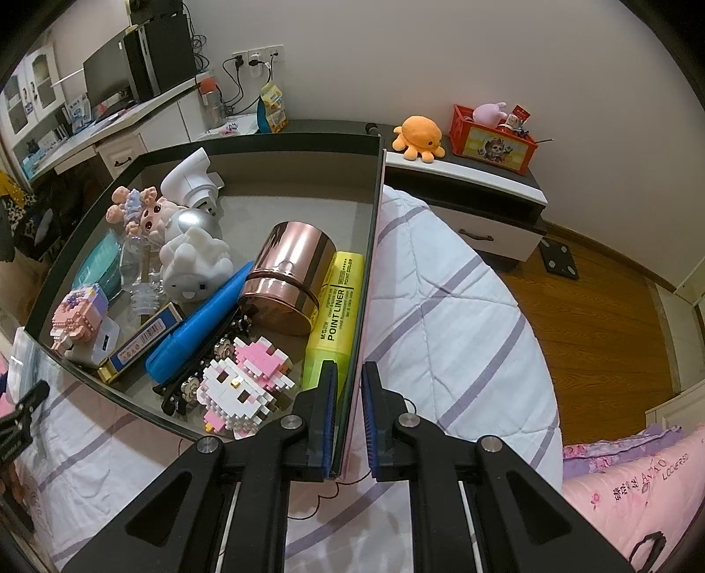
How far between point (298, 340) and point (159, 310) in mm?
105

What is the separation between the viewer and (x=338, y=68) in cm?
79.7

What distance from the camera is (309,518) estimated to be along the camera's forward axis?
10.9cm

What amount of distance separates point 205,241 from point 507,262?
4.077ft

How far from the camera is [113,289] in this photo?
0.541ft

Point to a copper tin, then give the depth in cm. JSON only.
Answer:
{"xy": [291, 277], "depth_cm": 13.6}

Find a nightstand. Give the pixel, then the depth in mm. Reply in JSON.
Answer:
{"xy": [484, 194], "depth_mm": 842}

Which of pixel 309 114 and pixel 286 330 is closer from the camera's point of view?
pixel 286 330

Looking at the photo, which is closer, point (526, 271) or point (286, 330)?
point (286, 330)

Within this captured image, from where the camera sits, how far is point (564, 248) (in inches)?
45.99

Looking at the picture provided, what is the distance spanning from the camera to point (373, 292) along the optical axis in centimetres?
18.0

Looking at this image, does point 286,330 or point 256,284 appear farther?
point 286,330

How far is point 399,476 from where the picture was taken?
0.065 metres

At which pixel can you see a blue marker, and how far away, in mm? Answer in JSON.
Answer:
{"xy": [198, 326], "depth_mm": 143}

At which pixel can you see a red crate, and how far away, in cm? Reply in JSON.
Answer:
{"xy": [494, 136], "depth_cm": 75.5}

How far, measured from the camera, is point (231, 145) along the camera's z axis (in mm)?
209

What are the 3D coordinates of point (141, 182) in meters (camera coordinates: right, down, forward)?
(-0.240, -0.140, 0.228)

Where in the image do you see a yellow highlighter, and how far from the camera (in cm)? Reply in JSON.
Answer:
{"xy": [337, 309], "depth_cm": 15.5}

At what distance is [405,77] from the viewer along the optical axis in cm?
79.2

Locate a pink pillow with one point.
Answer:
[638,485]

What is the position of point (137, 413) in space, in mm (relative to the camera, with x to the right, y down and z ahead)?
(-96, 51, 90)

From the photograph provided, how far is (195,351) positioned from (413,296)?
0.143 metres

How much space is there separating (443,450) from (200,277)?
15.6cm
